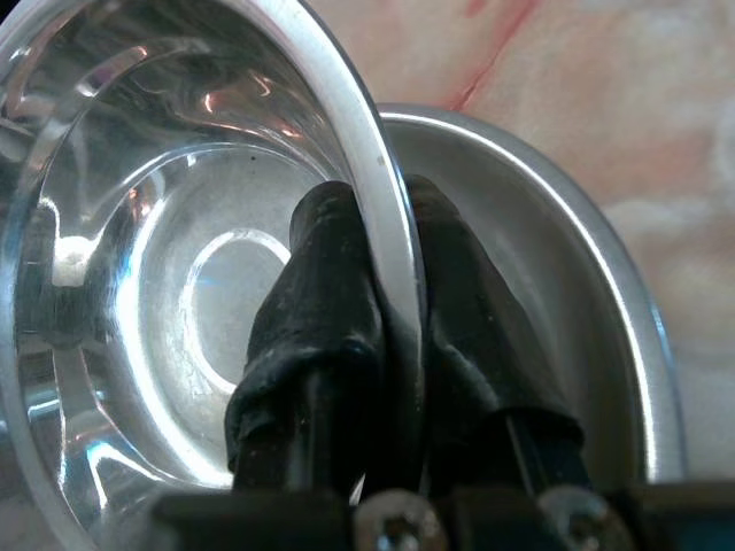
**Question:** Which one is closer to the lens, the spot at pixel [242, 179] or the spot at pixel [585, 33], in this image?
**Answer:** The spot at pixel [242, 179]

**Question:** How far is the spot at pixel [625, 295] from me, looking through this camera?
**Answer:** Roughly 9.9cm

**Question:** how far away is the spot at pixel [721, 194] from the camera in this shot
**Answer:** Roughly 12.0cm

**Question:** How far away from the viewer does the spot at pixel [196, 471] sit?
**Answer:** Roughly 13.0cm

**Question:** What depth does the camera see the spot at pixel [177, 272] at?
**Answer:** Roughly 13.6cm

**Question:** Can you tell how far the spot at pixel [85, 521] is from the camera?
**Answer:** Roughly 12.0cm

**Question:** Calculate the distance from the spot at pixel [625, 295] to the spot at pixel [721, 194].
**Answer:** Roughly 4.9cm

